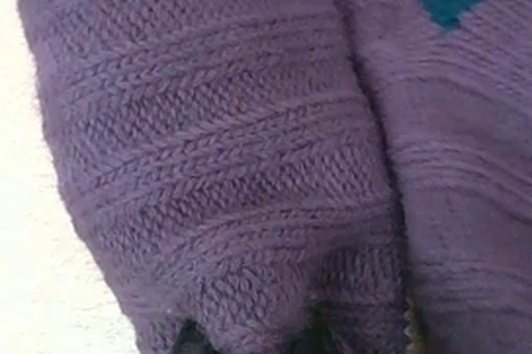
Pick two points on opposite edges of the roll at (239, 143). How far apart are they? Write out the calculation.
Actual size ~ 4.0 cm
Edges: (64, 204), (368, 99)
Size in the image = sqrt((368 - 64)**2 + (204 - 99)**2) = 322 px
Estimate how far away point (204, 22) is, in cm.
8.7
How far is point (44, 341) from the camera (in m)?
0.13
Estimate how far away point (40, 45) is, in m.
0.10
